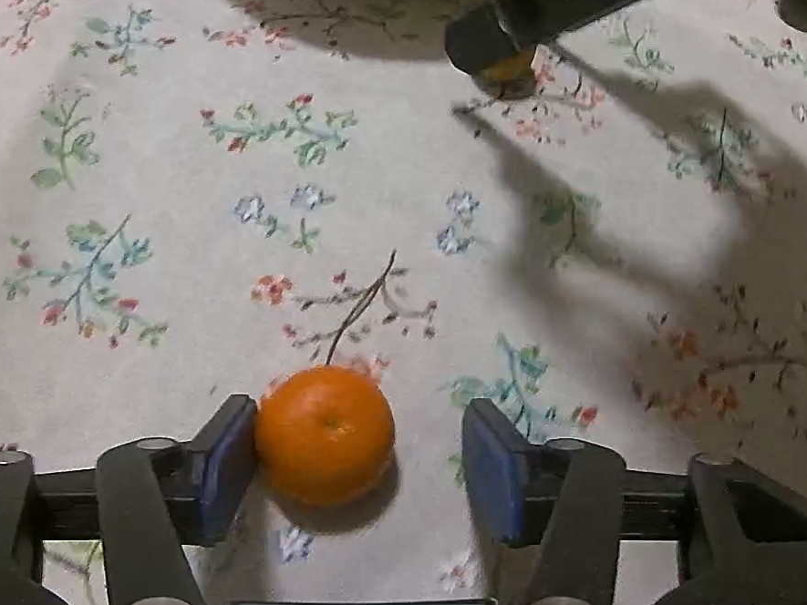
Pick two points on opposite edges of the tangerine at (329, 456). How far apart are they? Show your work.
True size ≈ 3.1 cm
Edge pixels: (308, 369), (342, 505)
Apparent size = √((342 - 308)² + (505 - 369)²) = 140 px
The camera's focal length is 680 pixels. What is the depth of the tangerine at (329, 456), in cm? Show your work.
Distance from the camera = focal length · true size / apparent size = 680 · 3.1 / 140 = 15.1 cm
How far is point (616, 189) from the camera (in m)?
0.212
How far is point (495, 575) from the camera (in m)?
0.147
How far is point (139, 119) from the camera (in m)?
0.229
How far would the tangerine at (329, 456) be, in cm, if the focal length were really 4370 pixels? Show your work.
Distance from the camera = focal length · true size / apparent size = 4370 · 3.1 / 140 = 96.8 cm
